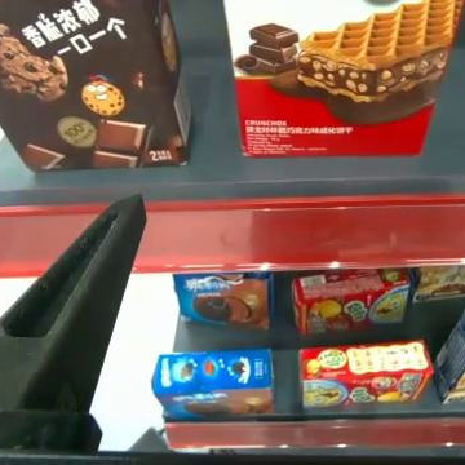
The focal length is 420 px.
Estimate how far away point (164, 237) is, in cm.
22.3
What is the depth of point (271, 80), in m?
0.191
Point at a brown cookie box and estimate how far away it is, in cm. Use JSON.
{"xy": [40, 51], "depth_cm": 17.6}
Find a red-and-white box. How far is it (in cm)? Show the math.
Pixel: (340, 60)
Opposite edges: (237, 78), (442, 78)
Size in pixels = 442 − 237 = 205 px
Actual size ≈ 9.3 cm
Distance from the camera = focal length × actual size ÷ size in pixels = 420 × 9.3 ÷ 205 = 19.1 cm
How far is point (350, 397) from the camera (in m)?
0.494
